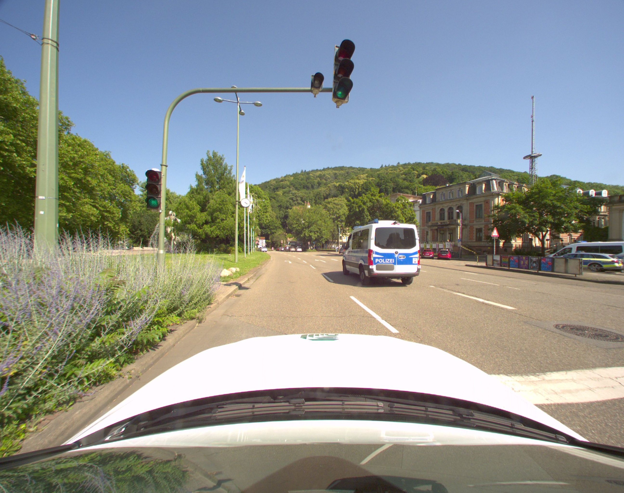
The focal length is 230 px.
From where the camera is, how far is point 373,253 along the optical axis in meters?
8.21

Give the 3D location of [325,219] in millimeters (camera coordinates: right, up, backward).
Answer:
(2930, 8172, -74902)

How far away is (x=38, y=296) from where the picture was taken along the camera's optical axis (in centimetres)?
194

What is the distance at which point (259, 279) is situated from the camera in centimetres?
1090

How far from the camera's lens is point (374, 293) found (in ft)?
24.5

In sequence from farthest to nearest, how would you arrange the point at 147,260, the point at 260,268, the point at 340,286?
the point at 260,268 → the point at 340,286 → the point at 147,260

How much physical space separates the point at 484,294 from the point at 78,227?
39.8 metres

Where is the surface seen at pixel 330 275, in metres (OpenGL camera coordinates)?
(0.76, -1.53, -12.09)

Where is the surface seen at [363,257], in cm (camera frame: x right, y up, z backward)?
(180, -45, -883)

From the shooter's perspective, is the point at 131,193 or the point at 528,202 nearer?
the point at 528,202

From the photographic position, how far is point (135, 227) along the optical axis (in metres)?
56.2

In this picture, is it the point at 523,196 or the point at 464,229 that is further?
the point at 464,229

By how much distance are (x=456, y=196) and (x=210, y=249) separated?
4519cm

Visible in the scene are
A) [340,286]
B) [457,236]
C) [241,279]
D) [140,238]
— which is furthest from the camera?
[140,238]

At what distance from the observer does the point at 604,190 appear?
208 ft

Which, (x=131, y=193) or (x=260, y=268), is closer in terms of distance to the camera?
(x=260, y=268)

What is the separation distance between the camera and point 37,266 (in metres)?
3.26

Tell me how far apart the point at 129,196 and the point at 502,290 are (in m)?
55.9

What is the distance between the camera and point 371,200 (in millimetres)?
34220

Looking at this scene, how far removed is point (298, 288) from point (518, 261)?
56.5 feet

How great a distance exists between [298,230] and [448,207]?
134 ft

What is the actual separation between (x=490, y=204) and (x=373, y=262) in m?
42.4

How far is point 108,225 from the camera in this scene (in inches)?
1524
